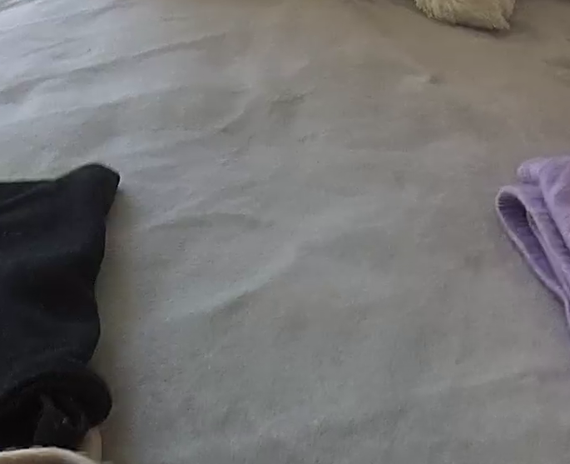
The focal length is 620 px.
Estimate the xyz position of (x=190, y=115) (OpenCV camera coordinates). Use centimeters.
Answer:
(-5.1, -6.6, 34.4)

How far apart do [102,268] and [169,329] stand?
4.7cm

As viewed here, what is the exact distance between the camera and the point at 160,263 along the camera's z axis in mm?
254

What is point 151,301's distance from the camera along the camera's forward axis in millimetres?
238

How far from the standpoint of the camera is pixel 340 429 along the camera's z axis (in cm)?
19.4

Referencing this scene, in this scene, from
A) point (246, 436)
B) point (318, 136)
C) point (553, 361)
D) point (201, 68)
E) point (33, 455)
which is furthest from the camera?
point (201, 68)

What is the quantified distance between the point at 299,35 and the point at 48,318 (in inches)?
11.30

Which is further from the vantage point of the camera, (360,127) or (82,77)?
(82,77)

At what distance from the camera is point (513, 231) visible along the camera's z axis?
0.266 metres

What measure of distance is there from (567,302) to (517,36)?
0.273 metres

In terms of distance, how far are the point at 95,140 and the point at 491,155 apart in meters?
0.212

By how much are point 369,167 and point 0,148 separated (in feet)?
0.667

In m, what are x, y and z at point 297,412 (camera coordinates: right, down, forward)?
(0.005, 0.059, 0.199)

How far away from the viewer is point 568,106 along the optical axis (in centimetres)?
35.5

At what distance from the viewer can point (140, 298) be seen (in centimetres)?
23.9

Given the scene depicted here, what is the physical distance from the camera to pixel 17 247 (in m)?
0.245

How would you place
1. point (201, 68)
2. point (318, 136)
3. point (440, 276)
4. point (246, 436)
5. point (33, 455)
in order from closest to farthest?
point (33, 455), point (246, 436), point (440, 276), point (318, 136), point (201, 68)

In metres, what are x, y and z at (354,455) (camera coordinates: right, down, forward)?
(0.024, 0.069, 0.186)

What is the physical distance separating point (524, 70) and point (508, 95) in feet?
0.150

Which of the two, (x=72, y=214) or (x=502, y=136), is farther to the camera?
(x=502, y=136)

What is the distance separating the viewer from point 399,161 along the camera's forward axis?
308mm

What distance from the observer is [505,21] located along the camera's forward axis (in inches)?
16.99

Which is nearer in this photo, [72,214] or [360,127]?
[72,214]
